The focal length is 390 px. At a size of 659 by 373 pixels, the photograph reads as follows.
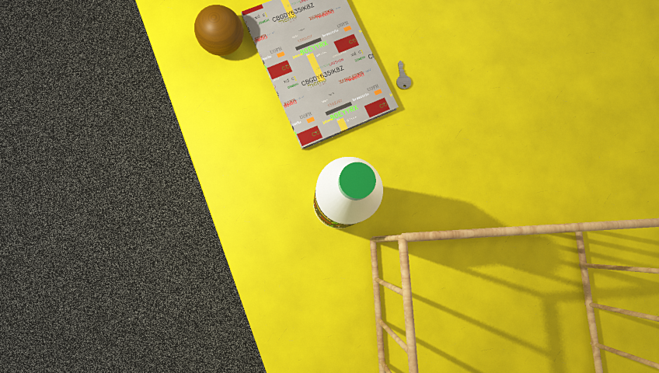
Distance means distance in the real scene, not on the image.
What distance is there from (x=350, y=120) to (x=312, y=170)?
8.1 cm

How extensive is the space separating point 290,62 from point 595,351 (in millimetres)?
528

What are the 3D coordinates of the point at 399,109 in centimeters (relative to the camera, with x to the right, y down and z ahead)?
(9.4, -10.2, 52.3)

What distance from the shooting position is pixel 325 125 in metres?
0.502

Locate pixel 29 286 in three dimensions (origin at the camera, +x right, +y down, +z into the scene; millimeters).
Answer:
(-798, 265, 1041)

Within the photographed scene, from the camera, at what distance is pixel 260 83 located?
1.693 feet

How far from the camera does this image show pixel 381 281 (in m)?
0.434

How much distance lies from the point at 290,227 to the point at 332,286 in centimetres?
9.0

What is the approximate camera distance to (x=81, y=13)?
1159mm

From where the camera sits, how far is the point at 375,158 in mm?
511

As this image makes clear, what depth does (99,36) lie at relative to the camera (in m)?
1.152

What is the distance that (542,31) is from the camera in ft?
1.812

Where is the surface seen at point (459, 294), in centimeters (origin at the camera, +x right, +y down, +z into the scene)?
(16.3, 13.6, 49.2)

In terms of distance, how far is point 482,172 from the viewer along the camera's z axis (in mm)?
517

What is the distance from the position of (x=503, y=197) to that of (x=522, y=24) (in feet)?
0.820

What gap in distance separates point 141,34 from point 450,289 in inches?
44.64

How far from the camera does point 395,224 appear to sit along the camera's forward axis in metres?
0.500

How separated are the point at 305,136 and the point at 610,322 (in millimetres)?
455
